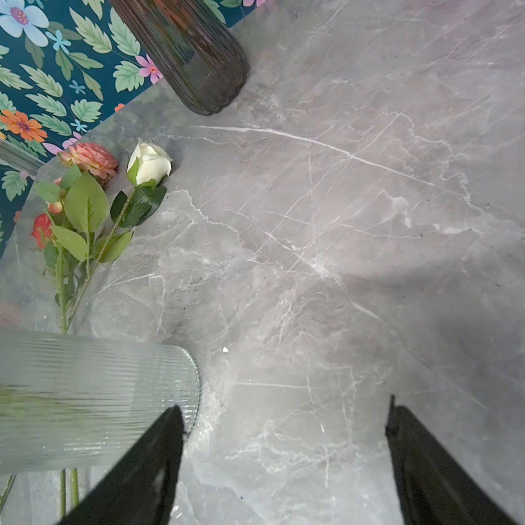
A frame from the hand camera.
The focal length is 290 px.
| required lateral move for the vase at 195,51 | Left |
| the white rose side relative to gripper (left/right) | Left |
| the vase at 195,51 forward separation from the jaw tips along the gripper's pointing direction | 0.33m |
